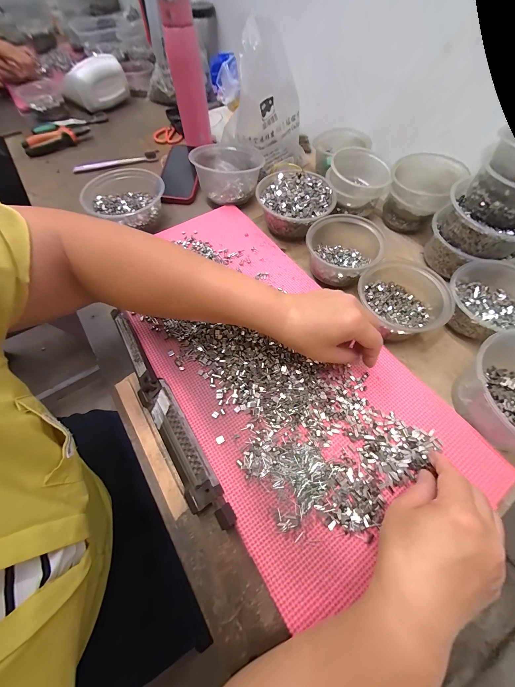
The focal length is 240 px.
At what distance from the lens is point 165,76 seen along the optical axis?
63.1cm

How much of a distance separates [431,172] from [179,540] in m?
0.642

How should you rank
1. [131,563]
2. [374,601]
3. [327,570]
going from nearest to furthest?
[374,601]
[327,570]
[131,563]

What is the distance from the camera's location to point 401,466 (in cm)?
25.4

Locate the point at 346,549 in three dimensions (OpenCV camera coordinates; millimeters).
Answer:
(84, 195, 228)

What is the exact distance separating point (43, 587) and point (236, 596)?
156mm

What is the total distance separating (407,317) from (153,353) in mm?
358

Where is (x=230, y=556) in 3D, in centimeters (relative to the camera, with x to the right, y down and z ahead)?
(-2.6, 21.1, 23.8)

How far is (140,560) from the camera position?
348mm

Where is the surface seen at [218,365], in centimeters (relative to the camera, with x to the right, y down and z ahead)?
(-5.1, 2.9, 31.3)

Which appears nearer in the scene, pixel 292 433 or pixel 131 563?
pixel 292 433

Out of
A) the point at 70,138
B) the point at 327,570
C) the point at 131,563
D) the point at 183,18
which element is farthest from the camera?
the point at 70,138

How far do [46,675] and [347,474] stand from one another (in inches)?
10.55

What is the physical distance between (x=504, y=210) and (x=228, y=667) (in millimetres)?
571

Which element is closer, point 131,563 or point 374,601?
point 374,601

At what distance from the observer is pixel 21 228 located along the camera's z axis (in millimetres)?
187

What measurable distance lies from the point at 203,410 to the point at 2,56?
1194 mm

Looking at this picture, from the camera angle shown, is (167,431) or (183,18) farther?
(183,18)

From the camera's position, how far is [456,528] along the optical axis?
17.2 centimetres

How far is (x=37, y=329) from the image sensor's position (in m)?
1.065

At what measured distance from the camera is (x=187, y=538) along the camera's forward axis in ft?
0.797

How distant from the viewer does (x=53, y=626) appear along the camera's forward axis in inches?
6.75

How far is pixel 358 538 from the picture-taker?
231mm
